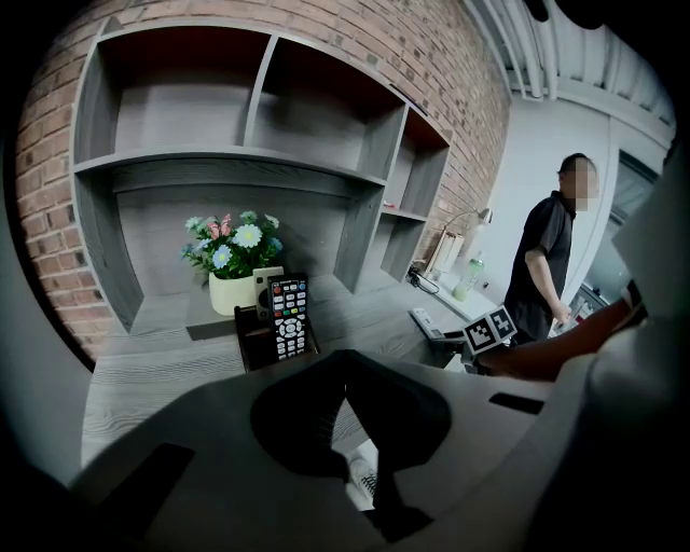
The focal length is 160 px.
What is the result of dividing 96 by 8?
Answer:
The result of dividing 96 by 8 is 12.
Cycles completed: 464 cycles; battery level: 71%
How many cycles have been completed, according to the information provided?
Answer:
A total of 464 cycles have been completed.
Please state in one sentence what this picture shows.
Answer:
The picture shows a grey wooden desk with shelving against a brick wall, holding a pot of flowers and remote controls in a holder, with a person standing to the right.
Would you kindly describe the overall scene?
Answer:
A gripper is positioned in front of a grey wood-grain desk with largely empty shelves, set against a brick wall. On the desk are a pale pot of flowers and a dark holder containing remote controls. To the right, a person in dark clothing stands near a white surface bearing a lamp and a greenish bottle.
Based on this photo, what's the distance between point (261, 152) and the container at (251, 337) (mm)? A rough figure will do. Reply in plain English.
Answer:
It's about 274 mm.
